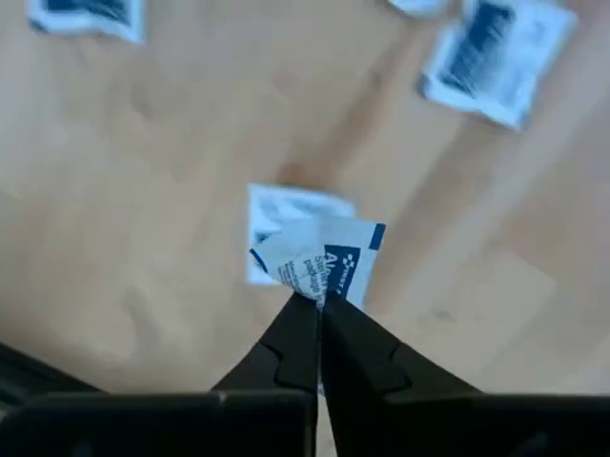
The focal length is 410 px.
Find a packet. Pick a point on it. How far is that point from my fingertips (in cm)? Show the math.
Where the fingertips would meet: pixel (313, 304), depth ≈ 11.0 cm
Packet: pixel (73, 18), depth ≈ 16.4 cm
Forward = object depth - fingertip depth = 16.4 - 11.0 = 5.4 cm
Right of the fingertips ≈ -9.1 cm
Down from the fingertips ≈ -10.5 cm
Total distance = sqrt(forward^2 + right^2 + down^2) = sqrt(5.4^2 + (-9.1)^2 + (-10.5)^2) = 14.9 cm
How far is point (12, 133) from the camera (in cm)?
17.8
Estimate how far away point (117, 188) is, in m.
0.186
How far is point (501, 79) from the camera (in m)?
0.172
